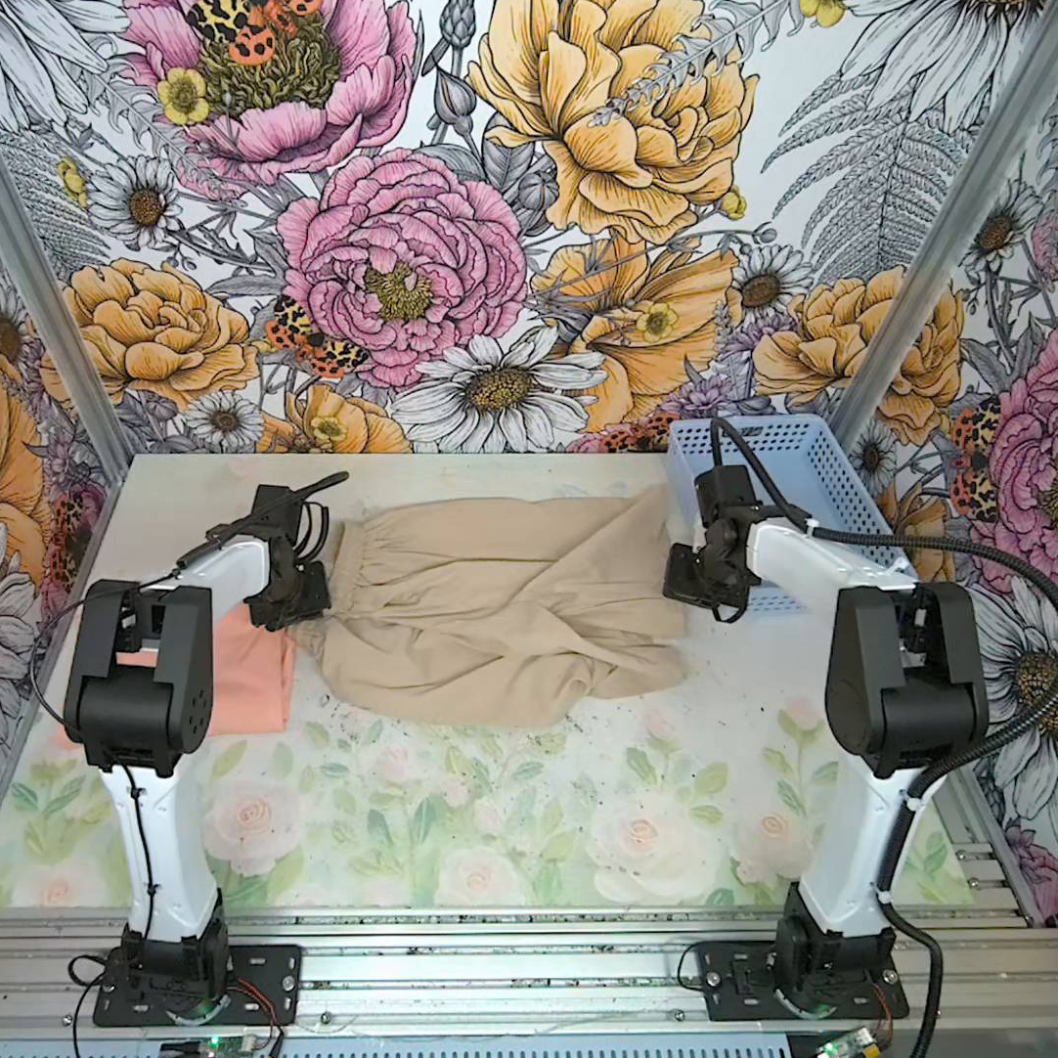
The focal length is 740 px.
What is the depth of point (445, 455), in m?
1.27
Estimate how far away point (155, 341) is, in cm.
110.5
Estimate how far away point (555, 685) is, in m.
0.94
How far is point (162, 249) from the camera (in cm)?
99.0
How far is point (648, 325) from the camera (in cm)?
108.6
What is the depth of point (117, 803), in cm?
58.1
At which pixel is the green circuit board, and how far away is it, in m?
(225, 1045), 0.721 m
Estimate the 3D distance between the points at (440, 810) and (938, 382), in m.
0.87
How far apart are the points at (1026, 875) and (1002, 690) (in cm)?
21.0
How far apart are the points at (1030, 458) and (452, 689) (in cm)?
73.1
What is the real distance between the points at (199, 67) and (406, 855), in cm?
91.2
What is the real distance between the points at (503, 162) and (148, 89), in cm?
41.6
